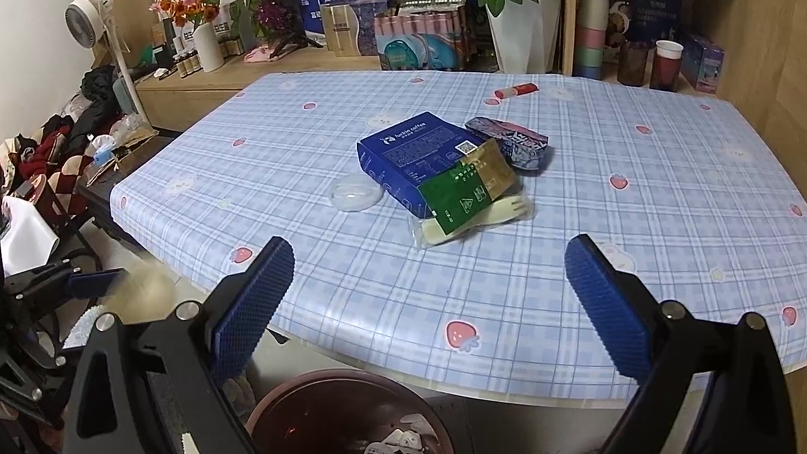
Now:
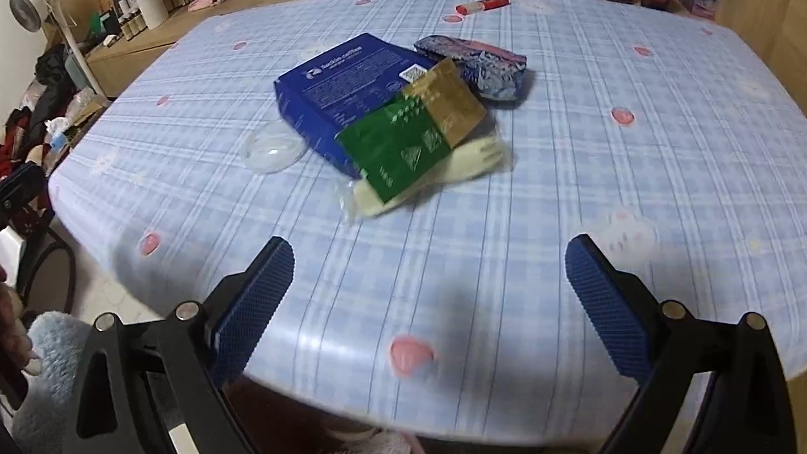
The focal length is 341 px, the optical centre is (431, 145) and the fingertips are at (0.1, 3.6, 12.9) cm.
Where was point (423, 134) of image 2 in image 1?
[474, 190]
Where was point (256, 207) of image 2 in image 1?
[342, 235]
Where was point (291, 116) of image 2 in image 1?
[374, 171]
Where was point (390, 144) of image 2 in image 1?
[453, 195]
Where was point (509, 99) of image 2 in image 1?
[533, 168]
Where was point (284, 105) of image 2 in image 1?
[366, 162]
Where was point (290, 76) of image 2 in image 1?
[370, 141]
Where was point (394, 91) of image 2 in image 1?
[453, 159]
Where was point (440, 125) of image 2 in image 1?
[485, 184]
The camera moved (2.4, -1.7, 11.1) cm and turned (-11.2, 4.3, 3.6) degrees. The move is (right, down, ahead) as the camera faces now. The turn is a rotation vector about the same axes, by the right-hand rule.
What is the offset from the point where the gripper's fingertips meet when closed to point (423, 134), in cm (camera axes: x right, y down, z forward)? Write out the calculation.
Match in image 1: (474, 190)
Lens distortion: small
Without the rotation = (474, 190) rotated by (11.2, -4.3, -3.6) degrees = (449, 121)
Parallax in x = 449 − 423 = 26 px
Pixels from centre = 449 − 431 = 18 px
Depth = (focal length × move right − pixels from centre × move ahead) ÷ parallax = (341 × 2.4 − 18 × 11.1) ÷ 26 = (818.4 − 199.8) ÷ 26 = 618.6 ÷ 26 = 23.8 cm
Right of the camera = (x − centre x) × depth ÷ focal length = (423 − 431) × 23.8 ÷ 341 = -0.6 cm
Down from the camera = (y − centre y) × depth ÷ focal length = (134 − 145) × 23.8 ÷ 341 = -0.8 cm
Offset = (right, down, depth) − fingertips = (-0.6, -0.8, 23.8) − (0.1, 3.6, 12.9) = (-0.7, -4.4, 10.9) cm
Between the fingers? no
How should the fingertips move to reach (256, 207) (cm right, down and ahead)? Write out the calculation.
Match in image 1: (342, 235)
Lens distortion: too large to triangulate
Depth ≈ 25.3 cm
Right of the camera ≈ -14.5 cm
Down from the camera ≈ 5.1 cm
Offset = (right, down, depth) − fingertips = (-14.5, 5.1, 25.3) − (0.1, 3.6, 12.9) = (-14.6, 1.5, 12.4) cm
Between the fingers? no
